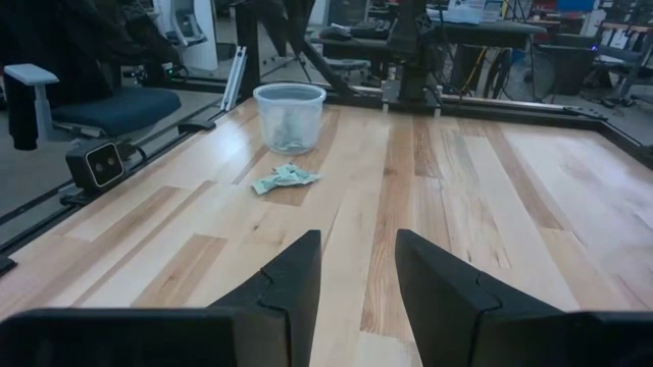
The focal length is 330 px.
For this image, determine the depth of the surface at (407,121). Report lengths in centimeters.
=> Around 64.0cm
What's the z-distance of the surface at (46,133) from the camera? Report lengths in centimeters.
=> Around 122.0cm
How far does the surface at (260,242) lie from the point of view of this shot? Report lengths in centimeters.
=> Around 32.1cm
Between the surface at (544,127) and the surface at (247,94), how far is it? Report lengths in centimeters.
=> Around 61.9cm
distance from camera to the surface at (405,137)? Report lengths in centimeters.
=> Around 57.2cm
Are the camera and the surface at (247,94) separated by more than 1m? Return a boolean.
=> False
